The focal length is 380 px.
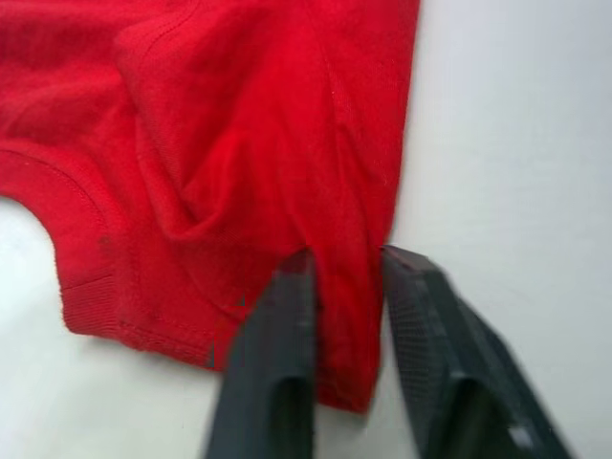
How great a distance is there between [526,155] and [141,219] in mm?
114

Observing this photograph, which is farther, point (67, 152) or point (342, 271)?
point (67, 152)

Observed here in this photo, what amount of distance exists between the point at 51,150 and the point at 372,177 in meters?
0.112

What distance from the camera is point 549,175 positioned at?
105 mm

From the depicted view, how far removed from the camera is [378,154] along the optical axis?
0.353 ft

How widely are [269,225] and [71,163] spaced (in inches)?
3.06

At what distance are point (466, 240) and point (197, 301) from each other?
73 millimetres

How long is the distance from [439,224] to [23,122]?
5.86 inches

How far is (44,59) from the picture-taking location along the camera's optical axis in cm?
14.8

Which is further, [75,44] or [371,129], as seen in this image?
[75,44]

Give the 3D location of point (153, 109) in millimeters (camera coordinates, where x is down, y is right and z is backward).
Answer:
(-35, -45, -111)

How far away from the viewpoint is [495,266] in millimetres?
98

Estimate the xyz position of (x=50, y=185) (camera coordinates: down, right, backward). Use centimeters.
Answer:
(-1.5, -8.6, -12.6)

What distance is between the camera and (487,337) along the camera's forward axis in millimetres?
65

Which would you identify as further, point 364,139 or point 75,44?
point 75,44

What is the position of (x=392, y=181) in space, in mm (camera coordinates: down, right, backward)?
(-13, 25, -106)

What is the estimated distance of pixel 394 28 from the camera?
0.402ft

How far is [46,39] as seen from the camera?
147 mm

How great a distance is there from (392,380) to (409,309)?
0.075 ft

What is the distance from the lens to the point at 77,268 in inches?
4.25

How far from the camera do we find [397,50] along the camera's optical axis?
0.121m
